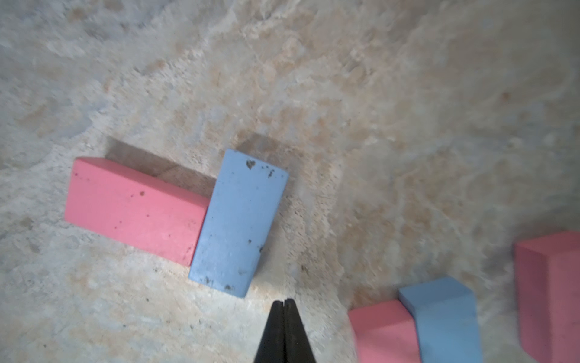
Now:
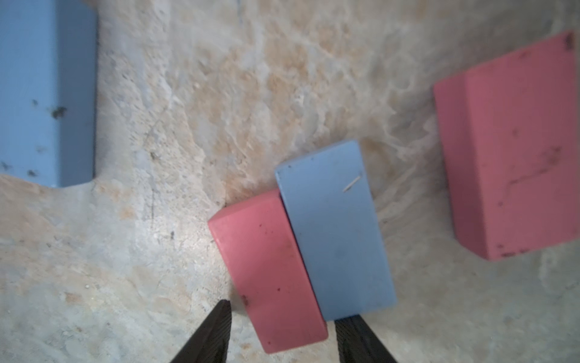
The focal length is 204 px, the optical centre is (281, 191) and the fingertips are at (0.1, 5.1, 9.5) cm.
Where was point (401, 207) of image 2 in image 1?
[483, 320]
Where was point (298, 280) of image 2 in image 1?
out of view
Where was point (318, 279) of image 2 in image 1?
out of view
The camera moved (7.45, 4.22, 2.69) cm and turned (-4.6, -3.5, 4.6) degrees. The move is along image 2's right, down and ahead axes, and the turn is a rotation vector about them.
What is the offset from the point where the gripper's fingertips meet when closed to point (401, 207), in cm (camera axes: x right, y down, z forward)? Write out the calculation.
Same point in image 1: (483, 320)
Lens distortion: small
Corrected for the turn = (483, 320) rotated by (4.6, 3.5, -4.6) degrees = (509, 289)
Parallax in x = 509 - 401 = 108 px
Pixels from centre = 509 - 281 = 228 px
Depth = (focal length * move right - pixels from centre * move ahead) / parallax = (204 * 7.45 - 228 * 2.69) / 108 = (1519.8 - 613.32) / 108 = 906.48 / 108 = 8.4 cm
Right of the camera = (x - centre x) * depth / focal length = (401 - 281) * 8.4 / 204 = 4.9 cm
Down from the camera = (y - centre y) * depth / focal length = (207 - 191) * 8.4 / 204 = 0.7 cm
Offset = (right, down, depth) - fingertips = (4.9, 0.7, 8.4) - (0.1, 5.1, 9.5) = (4.8, -4.4, -1.1) cm
Between the fingers? no
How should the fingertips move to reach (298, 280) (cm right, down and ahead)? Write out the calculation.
Same point in image 1: out of view, so can't triangulate
Estimated depth ≈ 7.9 cm
Right of the camera ≈ 0.7 cm
Down from the camera ≈ 3.2 cm
Offset = (right, down, depth) - fingertips = (0.7, 3.2, 7.9) - (0.1, 5.1, 9.5) = (0.6, -1.9, -1.6) cm
Between the fingers? no
